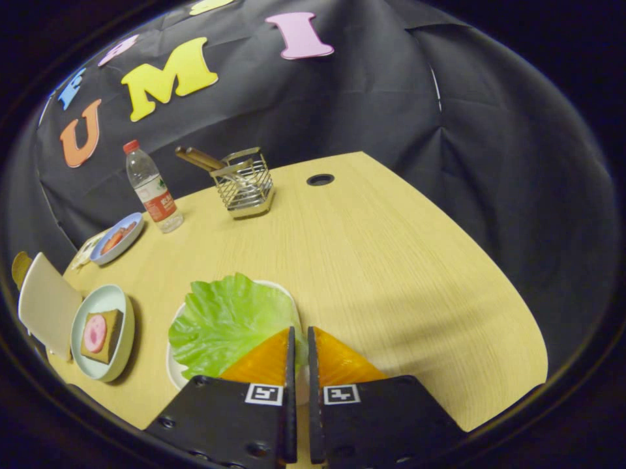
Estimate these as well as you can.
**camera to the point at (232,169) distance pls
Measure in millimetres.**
That's 278 millimetres.

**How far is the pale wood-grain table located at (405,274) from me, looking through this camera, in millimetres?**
Roughly 194 millimetres.

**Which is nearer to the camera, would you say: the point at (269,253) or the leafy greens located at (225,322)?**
The leafy greens located at (225,322), I think.

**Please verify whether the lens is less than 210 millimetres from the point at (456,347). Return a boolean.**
True

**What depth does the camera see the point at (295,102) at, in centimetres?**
That's 53 centimetres.

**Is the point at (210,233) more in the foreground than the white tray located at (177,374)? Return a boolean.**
False

